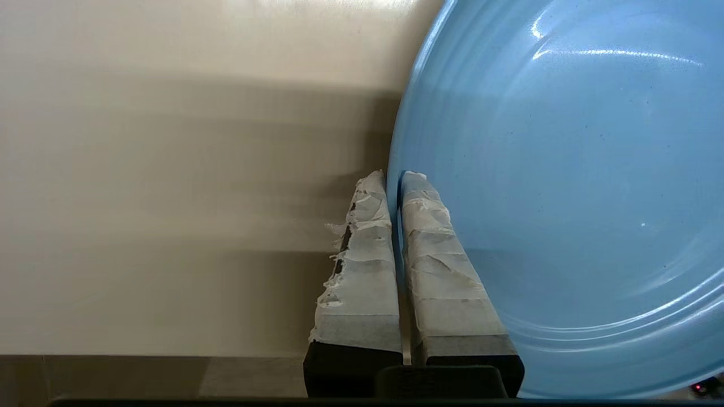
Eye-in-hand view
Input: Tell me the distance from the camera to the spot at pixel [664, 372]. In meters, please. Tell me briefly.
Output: Close to 0.176 m.
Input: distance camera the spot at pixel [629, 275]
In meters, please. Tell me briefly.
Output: Somewhere near 0.180 m.
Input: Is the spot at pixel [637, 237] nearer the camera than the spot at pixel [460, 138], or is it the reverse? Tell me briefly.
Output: The closer one is the spot at pixel [460, 138].
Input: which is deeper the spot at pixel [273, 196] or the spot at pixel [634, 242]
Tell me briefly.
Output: That's the spot at pixel [634, 242].
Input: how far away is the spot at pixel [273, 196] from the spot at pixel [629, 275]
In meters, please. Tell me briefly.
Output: Straight line: 0.176 m.
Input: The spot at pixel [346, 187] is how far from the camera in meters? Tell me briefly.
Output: 0.139 m or so.
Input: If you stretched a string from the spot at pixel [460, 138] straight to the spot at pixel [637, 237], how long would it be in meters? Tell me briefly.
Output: About 0.107 m.
